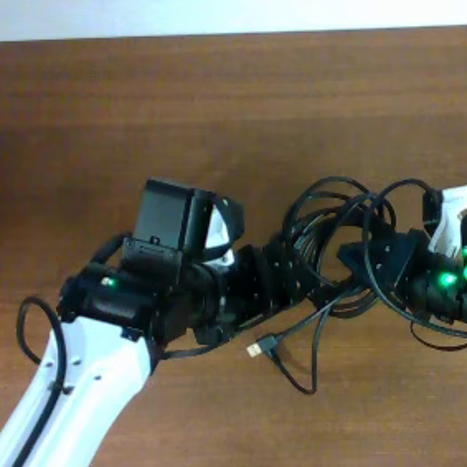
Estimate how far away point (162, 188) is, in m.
0.59
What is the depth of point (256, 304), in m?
0.69
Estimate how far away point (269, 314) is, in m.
0.69
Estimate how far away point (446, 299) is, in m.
0.70
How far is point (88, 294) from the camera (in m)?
0.54
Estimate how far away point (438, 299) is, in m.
0.71
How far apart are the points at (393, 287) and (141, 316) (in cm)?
25.8
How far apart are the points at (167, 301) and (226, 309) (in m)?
0.12
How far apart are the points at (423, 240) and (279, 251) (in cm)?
13.7
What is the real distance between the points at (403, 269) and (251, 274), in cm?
14.1
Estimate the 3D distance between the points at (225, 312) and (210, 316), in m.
0.02
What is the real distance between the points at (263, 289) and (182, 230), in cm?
11.2
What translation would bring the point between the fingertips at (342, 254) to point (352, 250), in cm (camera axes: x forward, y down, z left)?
-1.1, -0.5, -1.0
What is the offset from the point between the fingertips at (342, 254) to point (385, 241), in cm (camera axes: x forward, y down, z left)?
-3.7, -1.2, -4.2
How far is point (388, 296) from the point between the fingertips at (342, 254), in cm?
9.5
